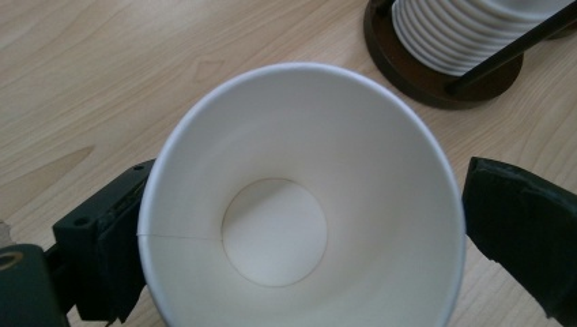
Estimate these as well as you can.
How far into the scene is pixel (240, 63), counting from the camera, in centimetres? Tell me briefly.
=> Roughly 17.5 cm.
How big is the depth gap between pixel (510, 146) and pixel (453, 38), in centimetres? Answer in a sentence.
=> Pixel (510, 146) is farther by 3.3 cm.
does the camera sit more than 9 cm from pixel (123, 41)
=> Yes.
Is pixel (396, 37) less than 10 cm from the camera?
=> No.
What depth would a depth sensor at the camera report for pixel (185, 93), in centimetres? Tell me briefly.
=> About 16.5 cm from the camera.
